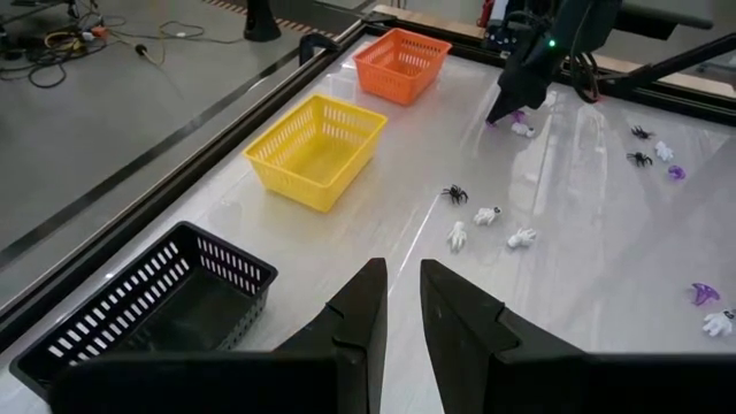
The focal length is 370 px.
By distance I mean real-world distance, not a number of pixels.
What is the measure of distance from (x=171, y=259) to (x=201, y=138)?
5.880 feet

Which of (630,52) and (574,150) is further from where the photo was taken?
(630,52)

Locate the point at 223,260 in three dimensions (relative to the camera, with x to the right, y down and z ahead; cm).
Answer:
(-13.6, 4.5, 34.2)

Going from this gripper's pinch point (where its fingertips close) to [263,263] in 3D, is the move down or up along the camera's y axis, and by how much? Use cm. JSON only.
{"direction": "down", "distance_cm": 2.6}

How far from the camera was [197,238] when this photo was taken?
1.127 ft

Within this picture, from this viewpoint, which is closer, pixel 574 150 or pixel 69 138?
pixel 574 150

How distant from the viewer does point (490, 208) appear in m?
0.444

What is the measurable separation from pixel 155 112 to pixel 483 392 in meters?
2.434

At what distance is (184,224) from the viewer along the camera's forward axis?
0.340 m

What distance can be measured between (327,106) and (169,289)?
29.4 centimetres

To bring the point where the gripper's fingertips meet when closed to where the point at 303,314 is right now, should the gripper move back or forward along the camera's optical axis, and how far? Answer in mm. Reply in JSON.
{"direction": "forward", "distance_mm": 240}

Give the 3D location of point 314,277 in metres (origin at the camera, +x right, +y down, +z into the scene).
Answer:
(-0.057, 0.067, 0.377)

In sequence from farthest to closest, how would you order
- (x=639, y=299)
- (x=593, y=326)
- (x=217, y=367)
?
(x=639, y=299) > (x=593, y=326) > (x=217, y=367)

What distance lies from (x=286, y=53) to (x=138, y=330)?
2621 mm

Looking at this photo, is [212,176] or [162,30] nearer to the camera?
[212,176]

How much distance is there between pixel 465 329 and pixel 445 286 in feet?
0.056

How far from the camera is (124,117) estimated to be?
2.030 metres

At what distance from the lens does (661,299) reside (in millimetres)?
382

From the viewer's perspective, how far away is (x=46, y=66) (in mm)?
2321

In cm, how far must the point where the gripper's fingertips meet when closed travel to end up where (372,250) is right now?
29.5

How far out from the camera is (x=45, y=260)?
1.391 meters

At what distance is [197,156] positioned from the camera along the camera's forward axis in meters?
0.470

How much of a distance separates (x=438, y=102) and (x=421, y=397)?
1.498ft

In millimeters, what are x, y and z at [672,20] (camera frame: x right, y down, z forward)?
(676, -429, 829)

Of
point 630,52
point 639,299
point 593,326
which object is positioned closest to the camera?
point 593,326

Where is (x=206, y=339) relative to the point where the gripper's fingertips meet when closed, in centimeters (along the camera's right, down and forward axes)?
(-15.4, 9.3, 21.3)

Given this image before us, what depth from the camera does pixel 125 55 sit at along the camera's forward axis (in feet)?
8.108
